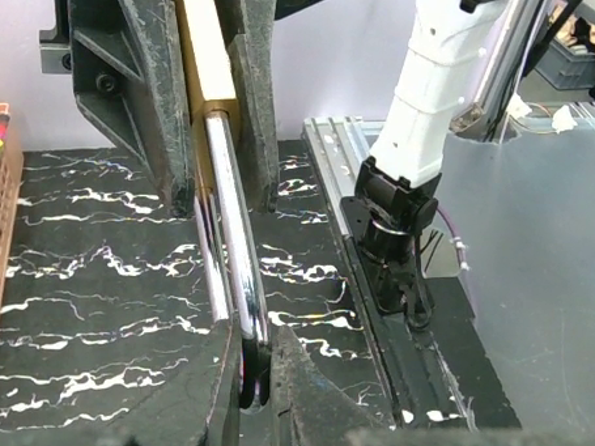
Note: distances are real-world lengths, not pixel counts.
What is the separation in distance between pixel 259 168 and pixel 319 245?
587 millimetres

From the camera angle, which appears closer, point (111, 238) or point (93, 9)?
point (93, 9)

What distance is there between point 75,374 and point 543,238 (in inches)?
24.65

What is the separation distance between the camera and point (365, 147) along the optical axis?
2.938 ft

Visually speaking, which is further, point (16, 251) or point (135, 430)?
point (16, 251)

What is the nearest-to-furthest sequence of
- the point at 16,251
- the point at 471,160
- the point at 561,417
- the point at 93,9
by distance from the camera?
the point at 93,9 → the point at 561,417 → the point at 16,251 → the point at 471,160

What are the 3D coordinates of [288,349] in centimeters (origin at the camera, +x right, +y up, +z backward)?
(-0.2, -2.6, -11.5)

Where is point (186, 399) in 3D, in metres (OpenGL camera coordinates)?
(-0.018, -0.028, -0.087)

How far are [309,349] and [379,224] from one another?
0.17 meters

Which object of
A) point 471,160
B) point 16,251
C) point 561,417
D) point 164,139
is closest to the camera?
point 164,139

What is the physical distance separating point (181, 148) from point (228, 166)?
0.01m

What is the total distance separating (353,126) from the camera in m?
0.93

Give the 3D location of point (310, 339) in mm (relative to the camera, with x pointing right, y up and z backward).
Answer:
(14, -130, -626)

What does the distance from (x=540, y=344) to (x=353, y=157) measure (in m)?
0.37

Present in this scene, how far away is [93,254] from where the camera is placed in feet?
2.22

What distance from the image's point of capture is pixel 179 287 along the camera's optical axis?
656mm

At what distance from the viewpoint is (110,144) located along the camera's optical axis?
83.0cm

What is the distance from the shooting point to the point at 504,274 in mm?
736

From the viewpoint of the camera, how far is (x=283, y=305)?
2.150ft

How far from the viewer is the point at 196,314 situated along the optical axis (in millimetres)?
632

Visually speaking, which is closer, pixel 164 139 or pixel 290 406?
pixel 290 406

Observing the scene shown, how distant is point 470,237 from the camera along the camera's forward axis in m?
0.78

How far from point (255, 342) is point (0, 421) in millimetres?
505
